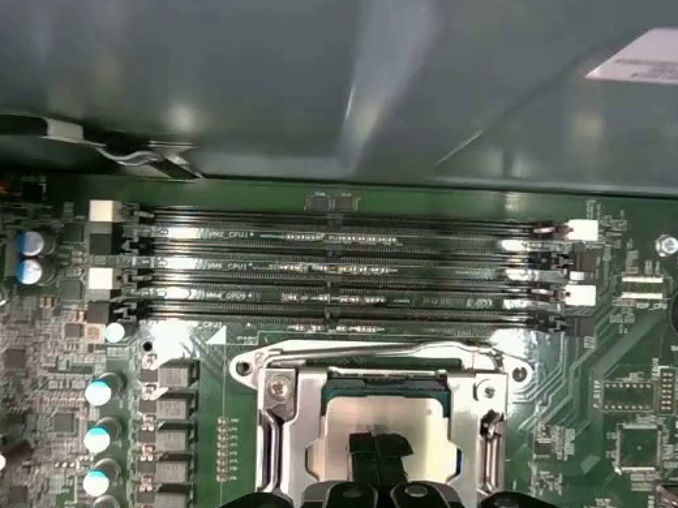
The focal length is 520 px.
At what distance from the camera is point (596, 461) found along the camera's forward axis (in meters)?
0.179

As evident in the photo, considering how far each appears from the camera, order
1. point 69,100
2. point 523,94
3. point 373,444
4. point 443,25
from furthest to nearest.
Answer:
point 373,444 → point 69,100 → point 523,94 → point 443,25

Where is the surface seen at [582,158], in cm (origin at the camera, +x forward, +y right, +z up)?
(13.0, 6.1, 2.4)

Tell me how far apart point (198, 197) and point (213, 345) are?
0.049 meters

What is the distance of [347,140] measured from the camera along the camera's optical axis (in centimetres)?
12.6

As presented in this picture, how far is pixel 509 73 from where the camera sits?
7.7 centimetres

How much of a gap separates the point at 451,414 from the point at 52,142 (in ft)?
0.469

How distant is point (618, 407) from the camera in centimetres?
18.0

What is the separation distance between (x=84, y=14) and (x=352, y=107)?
0.160 ft

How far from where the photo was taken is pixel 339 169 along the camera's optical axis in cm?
16.3

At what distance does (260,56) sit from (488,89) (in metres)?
0.037

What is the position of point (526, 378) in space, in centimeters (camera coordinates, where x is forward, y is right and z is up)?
(17.8, 6.5, -4.3)

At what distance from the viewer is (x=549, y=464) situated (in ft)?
0.585

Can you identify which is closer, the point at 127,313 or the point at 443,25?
the point at 443,25

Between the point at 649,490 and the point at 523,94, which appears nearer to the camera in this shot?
the point at 523,94

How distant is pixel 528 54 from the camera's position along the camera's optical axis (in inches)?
2.73

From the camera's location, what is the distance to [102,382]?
16.3 cm

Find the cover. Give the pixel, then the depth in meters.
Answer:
(284,442), 0.168 meters
